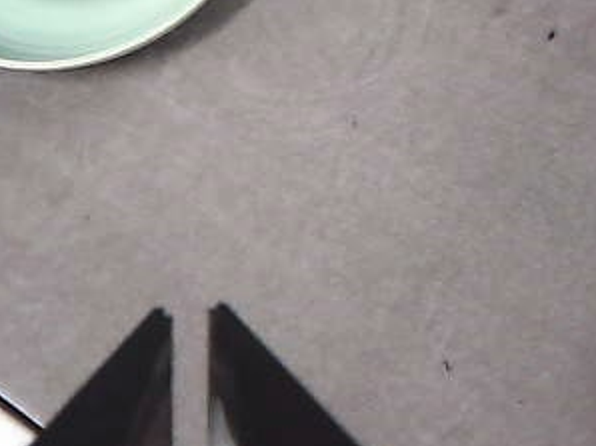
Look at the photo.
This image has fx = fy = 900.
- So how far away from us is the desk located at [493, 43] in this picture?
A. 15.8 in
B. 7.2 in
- A
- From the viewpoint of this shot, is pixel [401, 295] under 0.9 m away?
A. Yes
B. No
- A
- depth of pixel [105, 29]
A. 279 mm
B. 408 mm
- B
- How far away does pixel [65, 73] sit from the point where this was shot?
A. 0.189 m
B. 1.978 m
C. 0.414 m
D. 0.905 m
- C
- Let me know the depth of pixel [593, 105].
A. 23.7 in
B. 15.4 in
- B
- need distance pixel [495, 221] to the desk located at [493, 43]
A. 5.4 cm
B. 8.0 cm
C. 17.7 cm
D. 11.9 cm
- B
